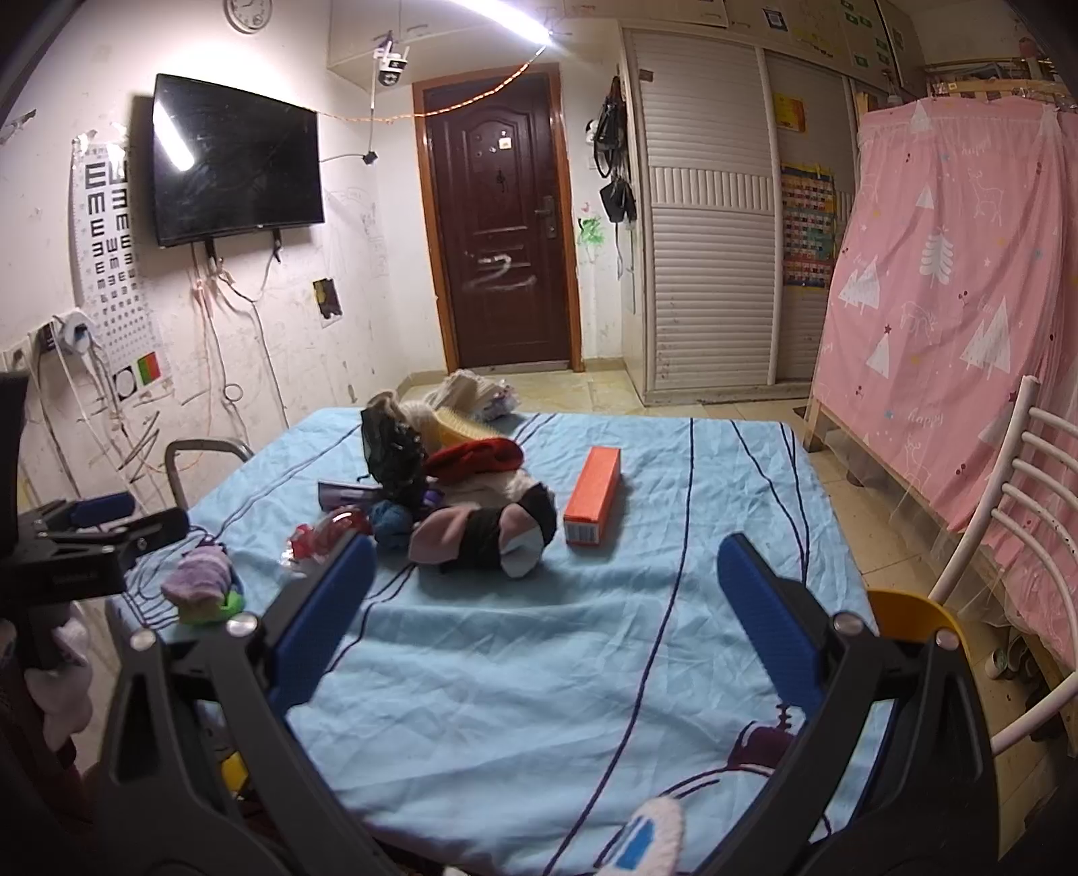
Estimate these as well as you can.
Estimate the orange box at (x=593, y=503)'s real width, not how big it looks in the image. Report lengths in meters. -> Approx. 0.029 meters.
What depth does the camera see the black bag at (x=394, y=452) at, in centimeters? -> Approx. 27.8 centimeters.
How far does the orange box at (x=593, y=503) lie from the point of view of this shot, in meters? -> Approx. 0.269 meters.
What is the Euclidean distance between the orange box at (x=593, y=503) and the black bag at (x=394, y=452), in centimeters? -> Approx. 14.1 centimeters.
